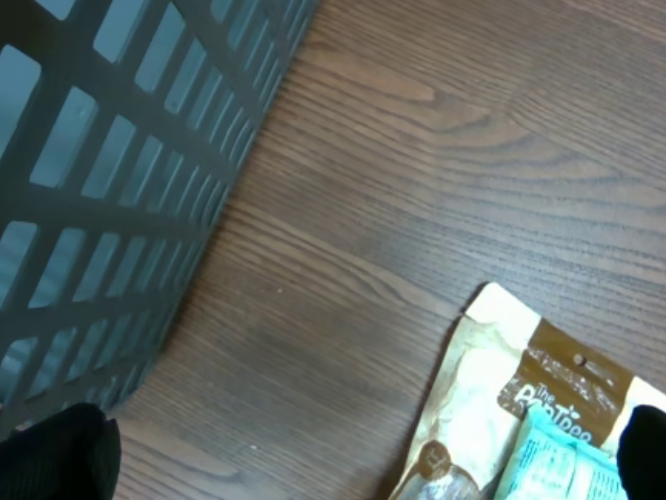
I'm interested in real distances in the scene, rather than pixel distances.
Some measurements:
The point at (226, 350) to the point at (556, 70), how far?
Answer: approximately 28.6 cm
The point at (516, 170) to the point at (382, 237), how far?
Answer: approximately 9.8 cm
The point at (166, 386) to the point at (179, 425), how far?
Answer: approximately 2.7 cm
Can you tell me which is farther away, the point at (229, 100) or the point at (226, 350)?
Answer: the point at (226, 350)
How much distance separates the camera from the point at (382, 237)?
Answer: approximately 32.9 cm
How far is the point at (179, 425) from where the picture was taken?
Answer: approximately 33.6 cm
